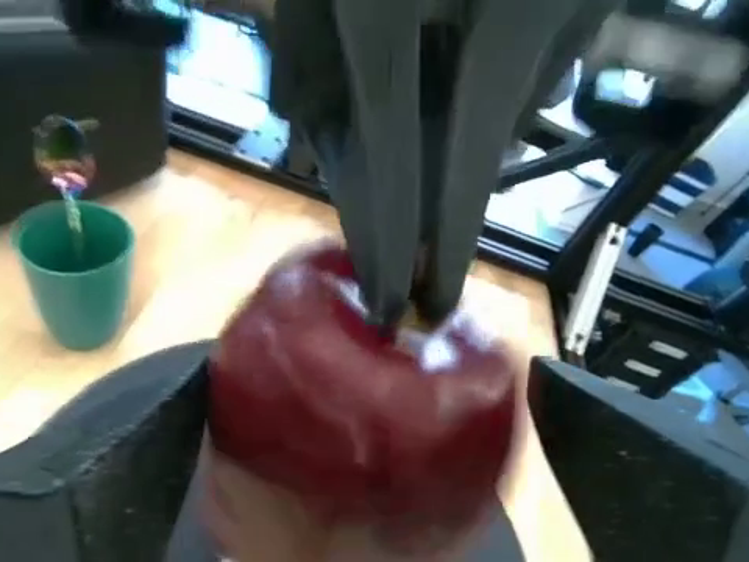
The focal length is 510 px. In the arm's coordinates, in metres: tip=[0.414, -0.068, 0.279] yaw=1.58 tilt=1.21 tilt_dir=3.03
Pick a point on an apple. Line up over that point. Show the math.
Apple: pixel (361, 383)
Spot straight below the gripper: (366, 374)
Error right in the picture ≈ -0.007 m
Error up in the picture ≈ -0.013 m
Picture right, in the arm's axes = (cos(yaw), sin(yaw)) = (cos(1.58), sin(1.58)) = (-0.009, 1.000)
Picture up, in the arm's axes = (-sin(yaw), cos(yaw)) = (-1.000, -0.009)
Move = error right × picture right + error up × picture up = -0.007 × (-0.009, 1.000) + (-0.013) × (-1.000, -0.009) = (0.013, -0.007) m
New position = tip + move = (0.414, -0.068) + (0.013, -0.007) = (0.427, -0.075) m
Length of the move = √(0.013² + (-0.007)²) = 0.015 m
Already lined up (within 0.02 m)? 0.015 < 0.02, so yes
